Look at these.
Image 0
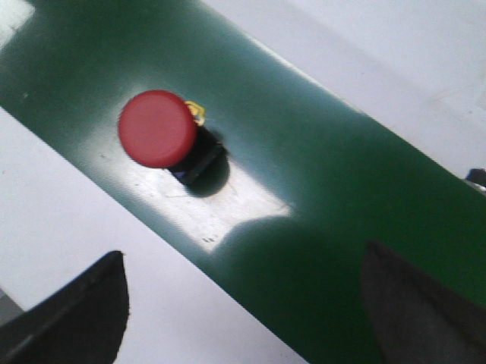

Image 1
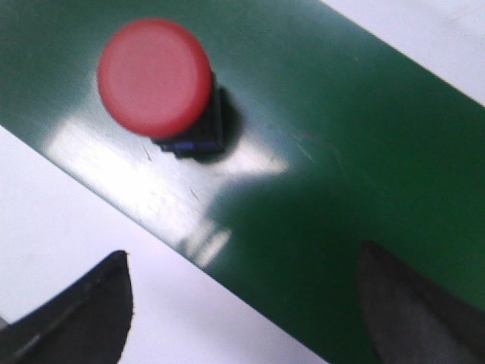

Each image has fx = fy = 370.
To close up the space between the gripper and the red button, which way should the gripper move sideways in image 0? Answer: left
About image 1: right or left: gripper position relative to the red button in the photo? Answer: right
